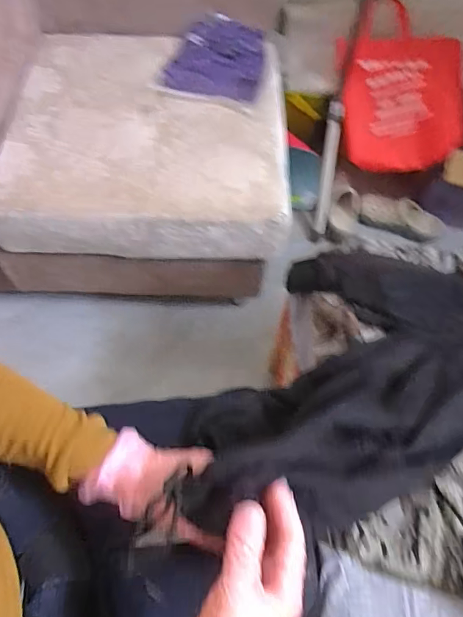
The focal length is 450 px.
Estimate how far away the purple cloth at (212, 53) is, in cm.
114.2
